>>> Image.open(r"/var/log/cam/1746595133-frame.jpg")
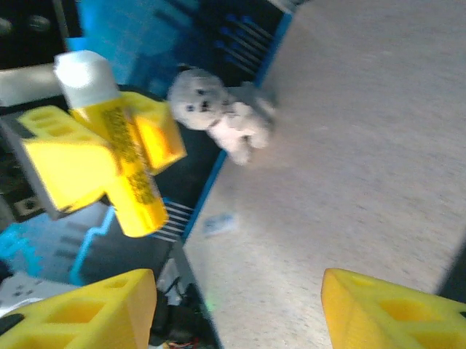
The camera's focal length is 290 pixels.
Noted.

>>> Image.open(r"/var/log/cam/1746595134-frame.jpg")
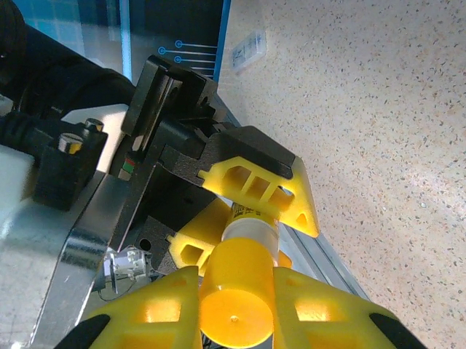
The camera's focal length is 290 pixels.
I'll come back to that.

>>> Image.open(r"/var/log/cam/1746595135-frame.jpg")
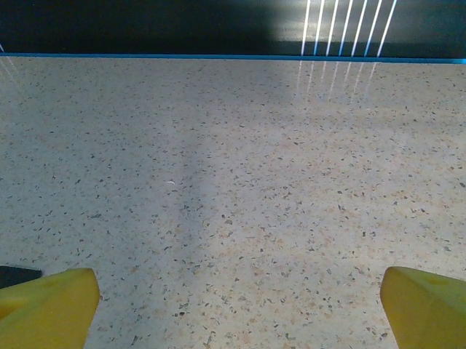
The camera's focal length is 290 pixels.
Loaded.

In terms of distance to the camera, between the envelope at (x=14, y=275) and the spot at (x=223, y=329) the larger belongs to the envelope at (x=14, y=275).
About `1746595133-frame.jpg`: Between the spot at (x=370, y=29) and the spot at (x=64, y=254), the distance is 85.0 cm.
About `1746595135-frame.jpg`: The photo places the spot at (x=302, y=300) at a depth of 16.7 cm.
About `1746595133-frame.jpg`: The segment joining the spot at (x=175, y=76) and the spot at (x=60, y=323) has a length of 73.3 cm.
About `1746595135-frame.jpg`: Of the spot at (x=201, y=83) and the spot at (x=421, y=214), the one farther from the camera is the spot at (x=201, y=83).
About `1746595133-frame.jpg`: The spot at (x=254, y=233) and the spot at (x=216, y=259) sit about 13.5 cm from each other.
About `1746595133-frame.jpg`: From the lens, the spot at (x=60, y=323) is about 6.4 cm away.
